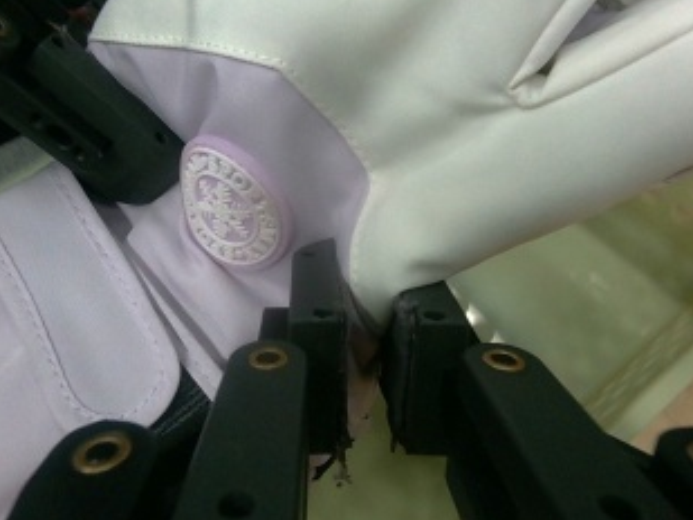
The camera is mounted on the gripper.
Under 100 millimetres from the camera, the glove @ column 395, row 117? Yes.
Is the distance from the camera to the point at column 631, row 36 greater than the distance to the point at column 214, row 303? No.
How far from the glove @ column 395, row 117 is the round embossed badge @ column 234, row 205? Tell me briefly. roughly 35 millimetres
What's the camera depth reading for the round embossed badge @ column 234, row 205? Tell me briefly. Maybe 94 millimetres.
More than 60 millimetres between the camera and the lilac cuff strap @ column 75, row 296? Yes.
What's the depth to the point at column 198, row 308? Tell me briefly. Roughly 96 millimetres from the viewpoint.
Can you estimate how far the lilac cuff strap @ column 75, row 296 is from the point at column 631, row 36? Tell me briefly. Around 102 millimetres, point to point.
